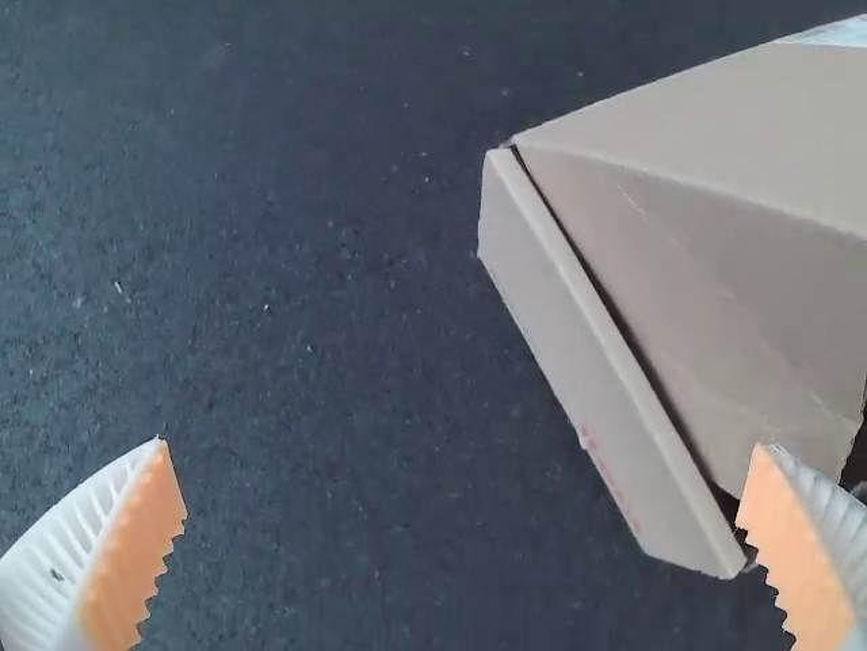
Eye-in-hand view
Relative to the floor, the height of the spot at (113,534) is 15.8 centimetres.
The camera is 26.5 centimetres above the floor.
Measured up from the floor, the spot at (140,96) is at 0.0 centimetres.
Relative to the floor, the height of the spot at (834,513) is 16.5 centimetres.
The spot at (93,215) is 0.0 centimetres above the floor.
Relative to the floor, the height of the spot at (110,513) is 15.5 centimetres.
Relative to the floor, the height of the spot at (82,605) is 17.2 centimetres.
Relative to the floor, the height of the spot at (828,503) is 16.2 centimetres.
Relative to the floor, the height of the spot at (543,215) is 8.2 centimetres.
